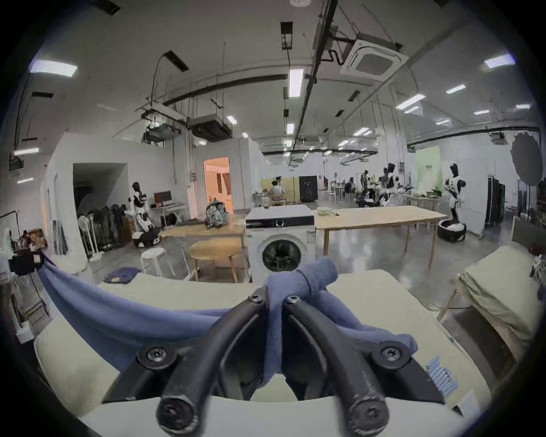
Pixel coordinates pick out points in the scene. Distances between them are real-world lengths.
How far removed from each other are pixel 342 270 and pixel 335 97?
7.753m

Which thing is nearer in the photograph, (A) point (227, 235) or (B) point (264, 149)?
(A) point (227, 235)

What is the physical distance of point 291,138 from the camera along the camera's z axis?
26.479 ft

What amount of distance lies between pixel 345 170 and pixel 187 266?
774.0 cm

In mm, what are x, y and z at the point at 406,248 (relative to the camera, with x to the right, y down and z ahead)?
(2167, 479, 2005)

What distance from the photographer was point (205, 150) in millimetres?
6034

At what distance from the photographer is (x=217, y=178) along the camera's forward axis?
21.683 ft

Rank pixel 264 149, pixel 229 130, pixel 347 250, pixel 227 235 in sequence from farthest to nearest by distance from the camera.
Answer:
pixel 264 149
pixel 229 130
pixel 347 250
pixel 227 235

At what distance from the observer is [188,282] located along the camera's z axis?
912 mm

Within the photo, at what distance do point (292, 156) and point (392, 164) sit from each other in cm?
545.5

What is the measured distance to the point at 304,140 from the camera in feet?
25.370

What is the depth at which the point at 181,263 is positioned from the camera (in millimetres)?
2377

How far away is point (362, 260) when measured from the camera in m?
2.223

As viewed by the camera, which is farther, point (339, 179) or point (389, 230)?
point (339, 179)

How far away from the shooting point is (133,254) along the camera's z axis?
9.052 feet

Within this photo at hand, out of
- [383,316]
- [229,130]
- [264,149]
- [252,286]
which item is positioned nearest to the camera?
[383,316]

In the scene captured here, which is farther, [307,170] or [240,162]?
[307,170]

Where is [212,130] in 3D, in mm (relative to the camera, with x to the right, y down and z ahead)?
(-2118, -3069, 4869)

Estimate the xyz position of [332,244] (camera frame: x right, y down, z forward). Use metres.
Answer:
(1.156, 0.504, 2.993)

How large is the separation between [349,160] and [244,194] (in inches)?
207.23

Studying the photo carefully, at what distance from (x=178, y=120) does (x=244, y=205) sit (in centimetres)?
413.8

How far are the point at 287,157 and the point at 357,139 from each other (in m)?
3.828

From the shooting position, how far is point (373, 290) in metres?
0.685
